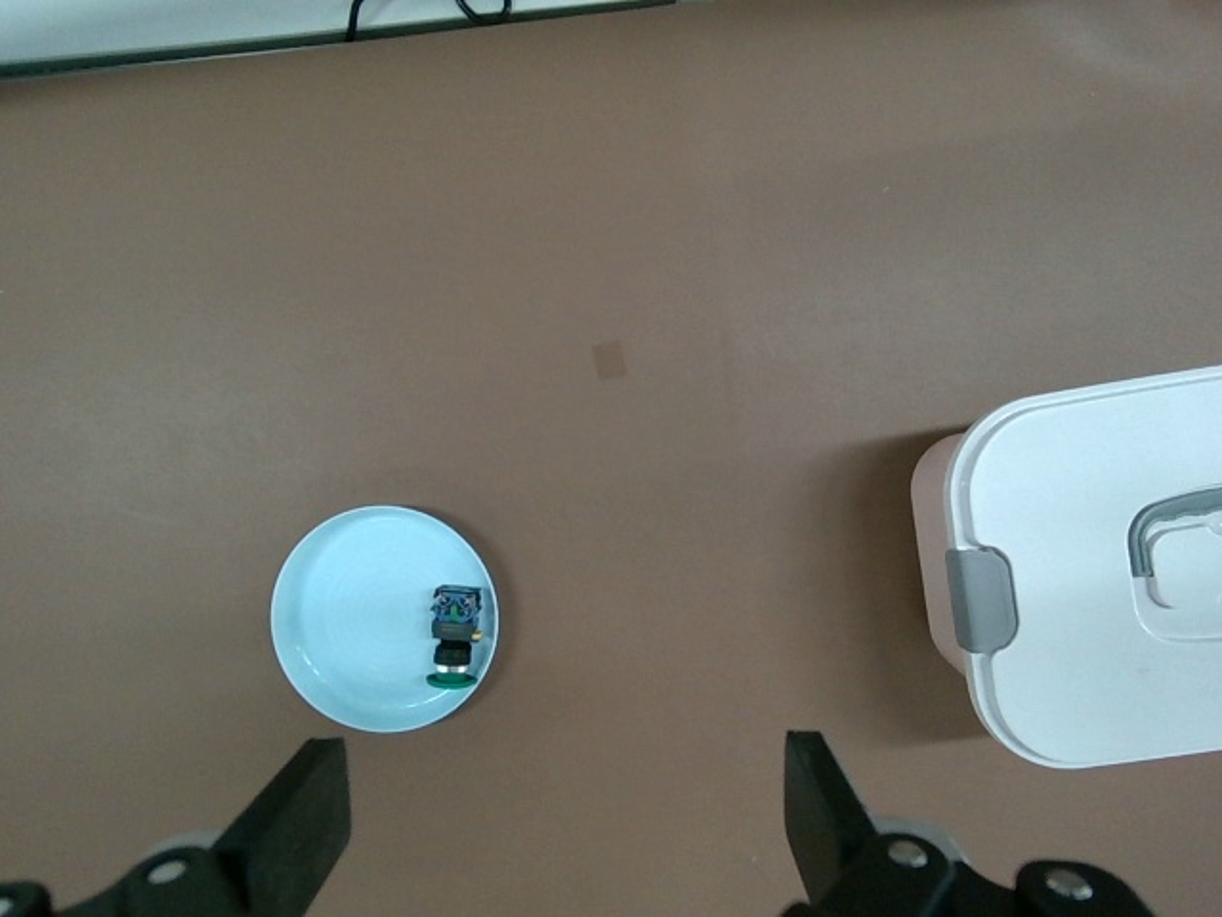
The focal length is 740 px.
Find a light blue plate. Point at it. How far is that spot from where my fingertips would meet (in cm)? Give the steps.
Where the fingertips would meet: at (570, 746), depth: about 16.4 cm
Light blue plate: at (354, 640), depth: about 60.9 cm
Ahead = object depth - fingertip depth = 60.9 - 16.4 = 44.5 cm
Right of the fingertips: about -20.7 cm
Down from the fingertips: about 8.2 cm
Distance = sqrt(ahead^2 + right^2 + down^2) = sqrt(44.5^2 + (-20.7)^2 + 8.2^2) = 49.8 cm
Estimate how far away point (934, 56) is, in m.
0.592
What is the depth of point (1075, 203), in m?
0.594
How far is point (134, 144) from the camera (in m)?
0.601
